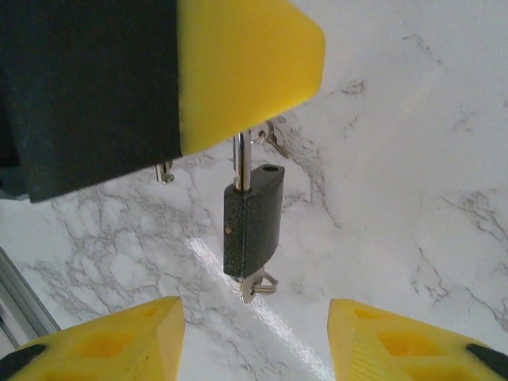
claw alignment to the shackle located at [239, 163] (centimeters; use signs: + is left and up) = [0.5, 4.4]
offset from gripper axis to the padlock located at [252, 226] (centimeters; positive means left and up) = [0.1, 2.5]
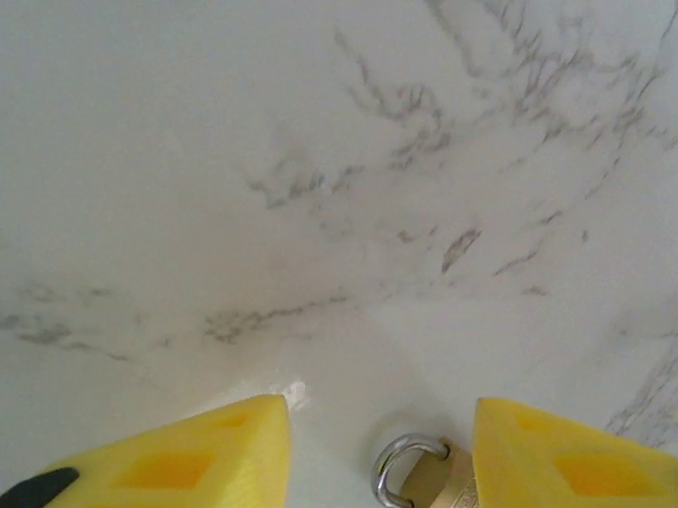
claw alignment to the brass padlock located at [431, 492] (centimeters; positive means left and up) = [-1.3, -4.0]
